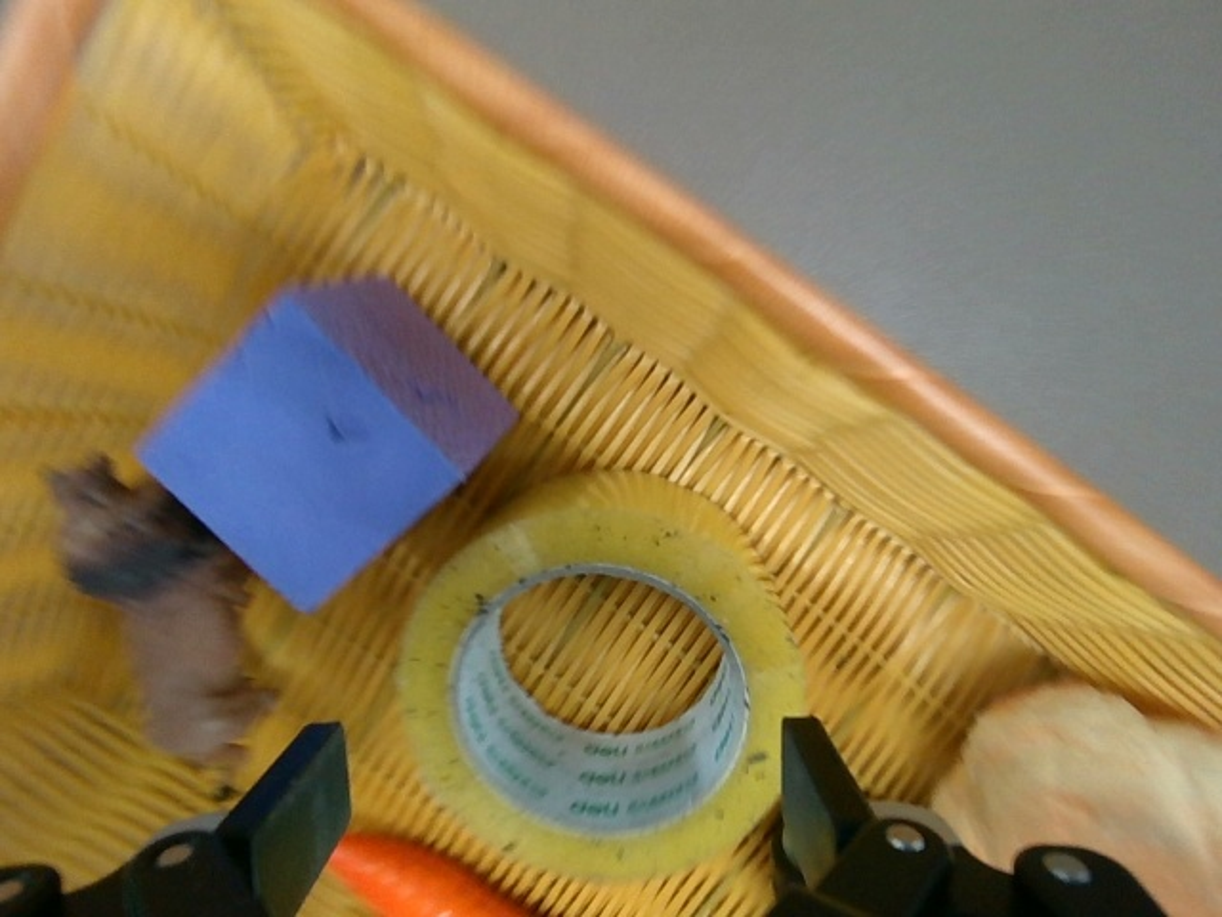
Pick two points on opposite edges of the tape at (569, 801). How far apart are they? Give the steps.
Physical size ≈ 11.1 cm
Edges: (415, 756), (782, 609)
Size in pixels = √((782 − 415)² + (756 − 609)²) = 395 px
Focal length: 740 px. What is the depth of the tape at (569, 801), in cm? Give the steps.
Depth = focal length × physical size / size in pixels = 740 × 11.1 / 395 = 20.8 cm
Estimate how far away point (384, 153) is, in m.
0.20
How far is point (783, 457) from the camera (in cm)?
22.7
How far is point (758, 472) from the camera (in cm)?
22.8
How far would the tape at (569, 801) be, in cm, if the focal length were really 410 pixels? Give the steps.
Depth = focal length × physical size / size in pixels = 410 × 11.1 / 395 = 11.5 cm
